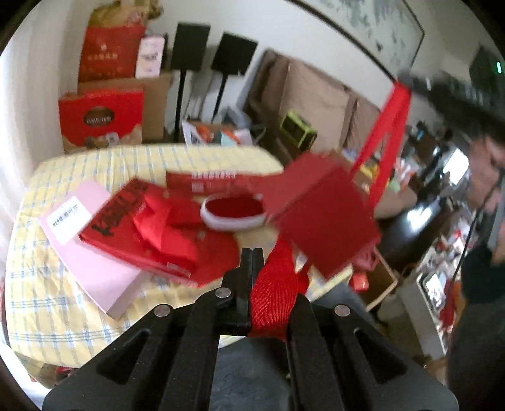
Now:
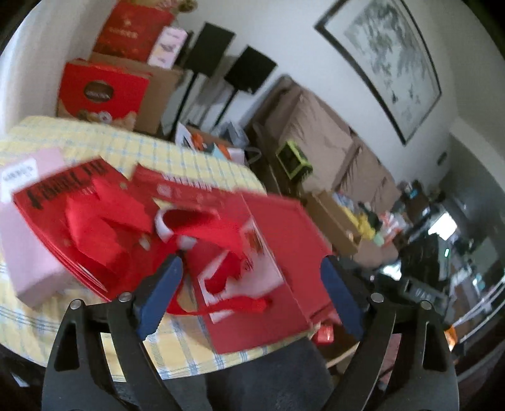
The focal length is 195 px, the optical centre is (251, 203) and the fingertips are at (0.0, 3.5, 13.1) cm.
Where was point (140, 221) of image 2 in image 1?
[195, 217]
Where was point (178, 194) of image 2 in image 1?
[209, 187]
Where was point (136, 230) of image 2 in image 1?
[194, 225]
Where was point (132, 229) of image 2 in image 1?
[191, 225]
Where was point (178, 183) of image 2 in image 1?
[206, 178]
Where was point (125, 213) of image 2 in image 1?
[182, 215]
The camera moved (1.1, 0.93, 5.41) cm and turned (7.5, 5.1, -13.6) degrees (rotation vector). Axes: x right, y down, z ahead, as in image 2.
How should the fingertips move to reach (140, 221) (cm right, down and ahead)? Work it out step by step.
Match in image 1: (195, 217)
Lens distortion: too large to triangulate
Depth by eye ≈ 18.4 cm
Right of the camera ≈ -11.7 cm
Down from the camera ≈ 1.9 cm
Offset = (right, down, depth) - fingertips = (-11.7, 1.9, 18.4) - (0.0, 3.5, 13.1) = (-11.7, -1.6, 5.3) cm
Would closing now pinch that exact spot? no
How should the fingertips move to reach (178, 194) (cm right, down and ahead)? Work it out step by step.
Match in image 1: (209, 187)
Lens distortion: too large to triangulate
Depth by eye ≈ 28.7 cm
Right of the camera ≈ -11.3 cm
Down from the camera ≈ -1.4 cm
Offset = (right, down, depth) - fingertips = (-11.3, -1.4, 28.7) - (0.0, 3.5, 13.1) = (-11.3, -4.9, 15.6) cm
Would closing now pinch that exact spot? no
